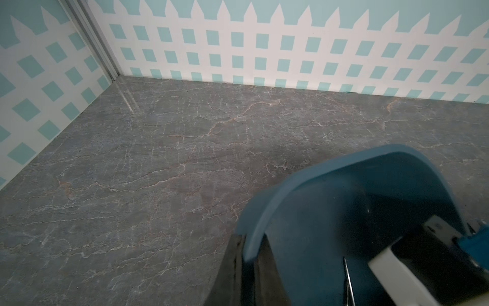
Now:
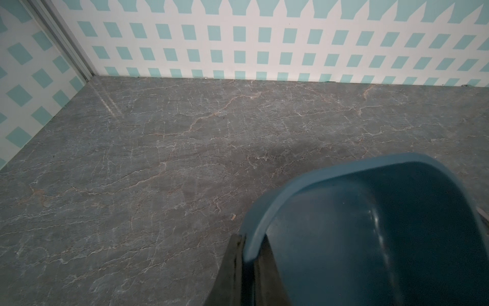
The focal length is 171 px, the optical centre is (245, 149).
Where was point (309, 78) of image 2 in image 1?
[330, 88]
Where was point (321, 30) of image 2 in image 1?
[345, 41]
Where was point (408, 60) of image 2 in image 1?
[436, 74]
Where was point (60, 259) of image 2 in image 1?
[81, 253]
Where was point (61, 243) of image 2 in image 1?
[83, 237]
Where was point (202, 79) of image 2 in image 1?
[222, 83]
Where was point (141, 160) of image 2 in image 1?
[161, 161]
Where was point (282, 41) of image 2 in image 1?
[304, 50]
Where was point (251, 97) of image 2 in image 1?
[270, 104]
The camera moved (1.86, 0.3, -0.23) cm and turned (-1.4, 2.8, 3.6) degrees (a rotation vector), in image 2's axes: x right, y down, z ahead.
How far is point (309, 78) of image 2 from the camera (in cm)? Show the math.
In image 1: (330, 88)
Lens distortion: small
With the camera's turn undone = (330, 88) rotated by (1.4, -2.8, -3.6) degrees = (317, 80)
Shift in x = 317 - 309 = 8 px, too small to triangulate
Depth ~ 47.1 cm
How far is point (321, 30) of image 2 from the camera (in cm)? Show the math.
In image 1: (345, 41)
Lens distortion: small, but non-square pixels can throw off triangulation
Depth ~ 38.8 cm
